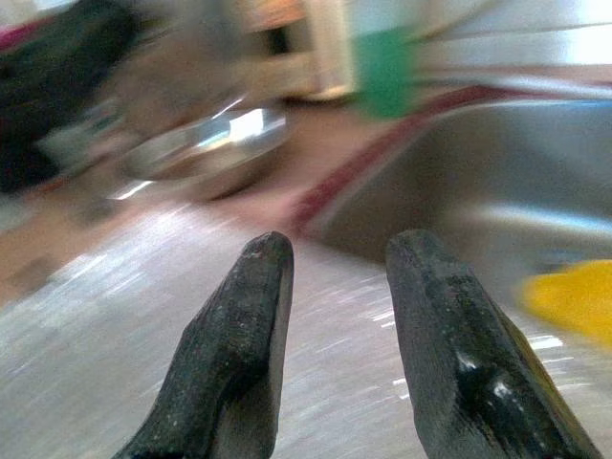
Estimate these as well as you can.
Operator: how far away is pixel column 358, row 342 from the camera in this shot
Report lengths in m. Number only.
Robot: 0.144
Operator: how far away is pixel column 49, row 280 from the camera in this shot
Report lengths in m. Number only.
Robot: 0.237
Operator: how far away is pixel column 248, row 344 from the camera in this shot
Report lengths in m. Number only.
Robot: 0.060
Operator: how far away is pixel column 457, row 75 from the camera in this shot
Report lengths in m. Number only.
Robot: 0.441
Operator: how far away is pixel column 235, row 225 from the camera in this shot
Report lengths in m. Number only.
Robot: 0.276
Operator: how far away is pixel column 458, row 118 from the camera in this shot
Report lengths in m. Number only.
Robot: 0.413
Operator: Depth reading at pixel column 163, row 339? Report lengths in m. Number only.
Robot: 0.171
